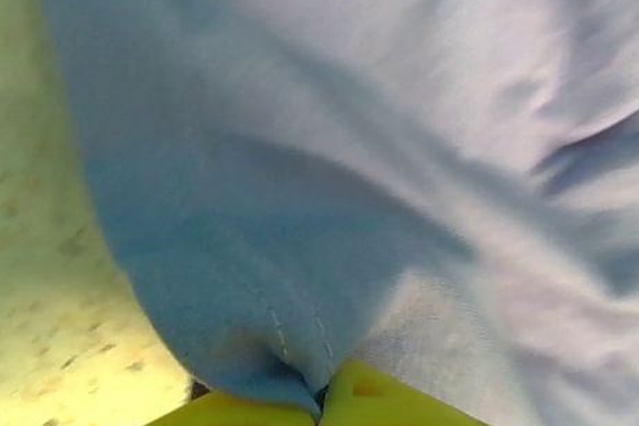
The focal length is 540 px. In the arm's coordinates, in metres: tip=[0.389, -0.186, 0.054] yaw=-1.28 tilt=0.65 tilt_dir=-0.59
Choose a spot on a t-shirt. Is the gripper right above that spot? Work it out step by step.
T-shirt: at (422, 110)
Spot straight below the gripper: (233, 326)
Error right in the picture ≈ 0.053 m
Error up in the picture ≈ 0.051 m
Picture right, in the arm's axes = (cos(yaw), sin(yaw)) = (cos(-1.28), sin(-1.28)) = (0.287, -0.958)
Picture up, in the arm's axes = (-sin(yaw), cos(yaw)) = (0.958, 0.287)
Move = error right * picture right + error up * picture up = 0.053 * (0.287, -0.958) + 0.051 * (0.958, 0.287) = (0.064, -0.036) m
Goal = tip + move = (0.389, -0.186) + (0.064, -0.036) = (0.453, -0.222) m
Length of the move = sqrt(0.064^2 + (-0.036)^2) = 0.073 m
Lined up (within 0.02 m)? 0.073 >= 0.02, so no
